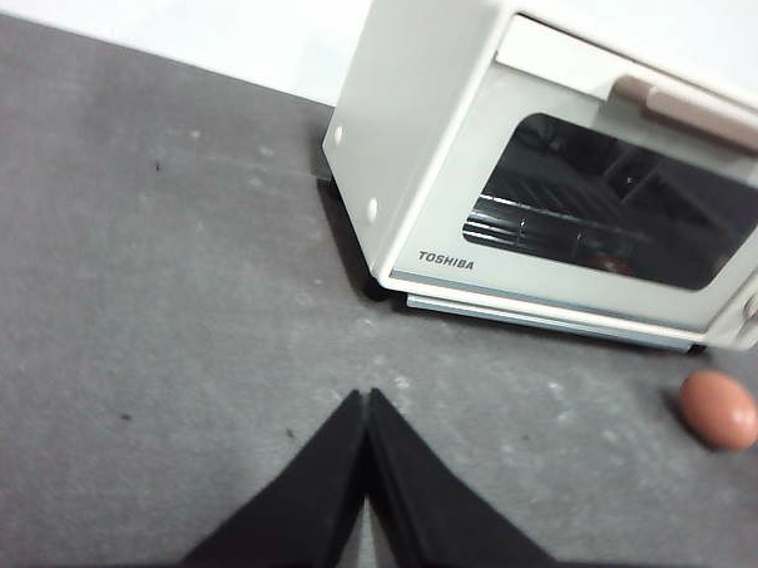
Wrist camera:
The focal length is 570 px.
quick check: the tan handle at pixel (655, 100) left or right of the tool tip right
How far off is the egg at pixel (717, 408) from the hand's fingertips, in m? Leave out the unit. 0.379
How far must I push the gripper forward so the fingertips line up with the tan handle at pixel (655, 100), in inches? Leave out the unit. 7.9
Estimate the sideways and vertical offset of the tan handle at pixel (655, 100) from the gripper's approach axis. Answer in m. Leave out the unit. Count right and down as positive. [0.148, -0.048]
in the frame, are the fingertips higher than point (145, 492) yes
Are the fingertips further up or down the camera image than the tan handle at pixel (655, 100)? down
